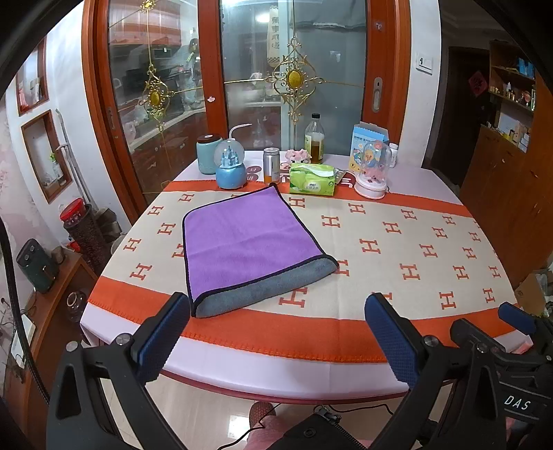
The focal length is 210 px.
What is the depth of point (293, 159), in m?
0.70
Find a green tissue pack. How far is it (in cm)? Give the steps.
Pixel: (308, 178)
Edges: (289, 177), (334, 180)
Size in pixels = √((334 - 289)² + (180 - 177)²) = 45 px
Real size ≈ 13.1 cm
Depth = focal length × real size / size in pixels = 210 × 13.1 / 45 = 61.1 cm
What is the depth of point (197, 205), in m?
0.60
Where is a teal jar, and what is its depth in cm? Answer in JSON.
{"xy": [206, 144], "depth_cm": 67.1}
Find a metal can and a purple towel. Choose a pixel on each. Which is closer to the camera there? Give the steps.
Metal can: at (271, 153), depth ≈ 61.3 cm
Purple towel: at (248, 250), depth ≈ 45.9 cm
Compare the depths: 45.9 < 61.3
Closer: purple towel
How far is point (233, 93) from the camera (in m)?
0.78
